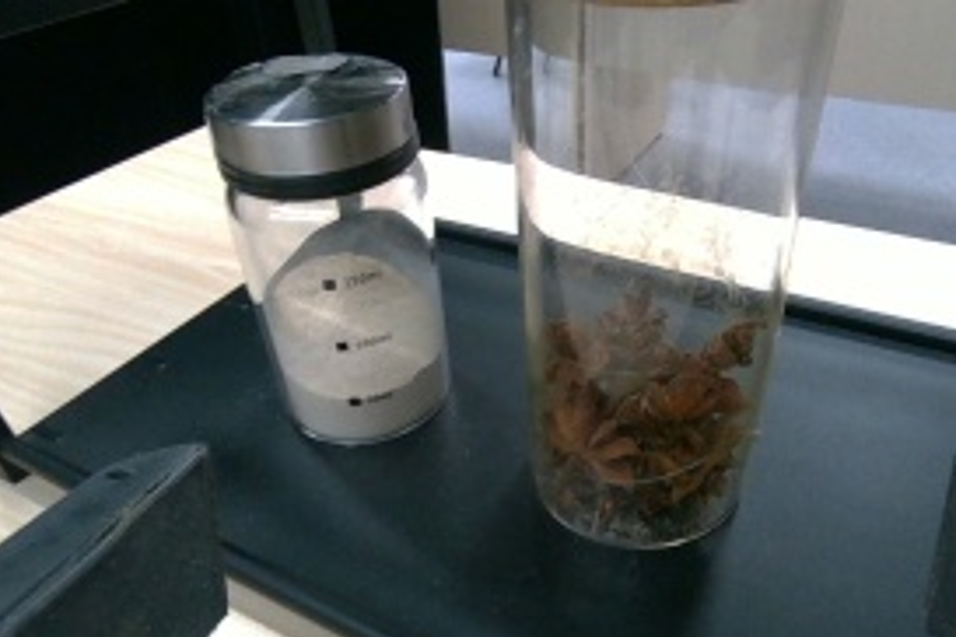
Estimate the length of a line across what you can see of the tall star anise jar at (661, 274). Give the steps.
Actual span ≈ 5.9 cm
Edges: (523, 274), (786, 274)
Span in the image = 786 - 523 = 263 px
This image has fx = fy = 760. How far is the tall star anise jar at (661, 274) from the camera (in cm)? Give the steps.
Depth = focal length · actual span / span in the image = 760 · 5.9 / 263 = 17.0 cm
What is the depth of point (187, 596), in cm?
8.4
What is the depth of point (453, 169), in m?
0.449
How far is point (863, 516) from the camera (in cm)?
22.0
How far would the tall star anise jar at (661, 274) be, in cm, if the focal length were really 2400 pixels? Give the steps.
Depth = focal length · actual span / span in the image = 2400 · 5.9 / 263 = 53.8 cm
